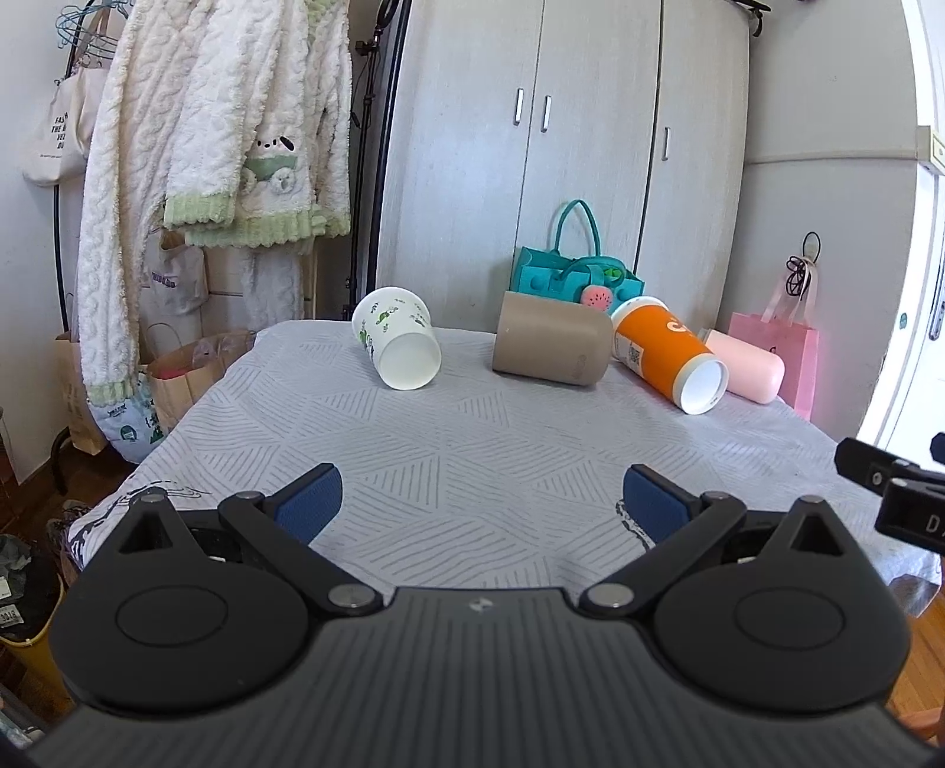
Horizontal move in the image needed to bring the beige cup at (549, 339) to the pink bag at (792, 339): right.
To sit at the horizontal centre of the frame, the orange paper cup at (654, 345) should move left.
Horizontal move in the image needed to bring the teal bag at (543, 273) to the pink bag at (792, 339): right.
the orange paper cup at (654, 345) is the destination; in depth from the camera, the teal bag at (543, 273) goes closer
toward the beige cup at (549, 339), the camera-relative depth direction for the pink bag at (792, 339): closer
